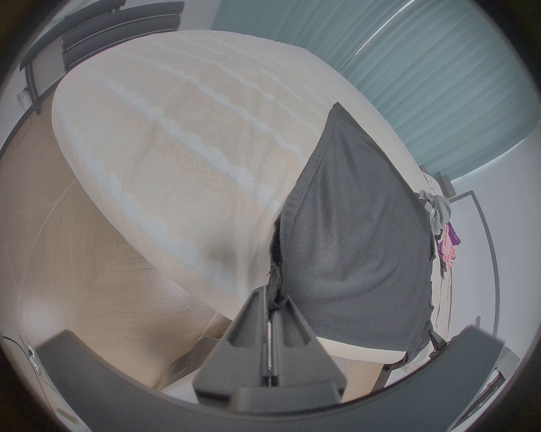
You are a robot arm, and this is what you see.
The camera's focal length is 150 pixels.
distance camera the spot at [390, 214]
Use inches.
approximately 9.4 in
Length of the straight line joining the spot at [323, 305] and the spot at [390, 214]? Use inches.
approximately 9.3 in
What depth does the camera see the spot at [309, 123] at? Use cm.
approximately 20.7 cm
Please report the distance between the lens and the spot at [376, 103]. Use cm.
approximately 99.8 cm
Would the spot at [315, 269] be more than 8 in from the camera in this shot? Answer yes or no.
no
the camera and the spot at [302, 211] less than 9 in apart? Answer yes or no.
yes
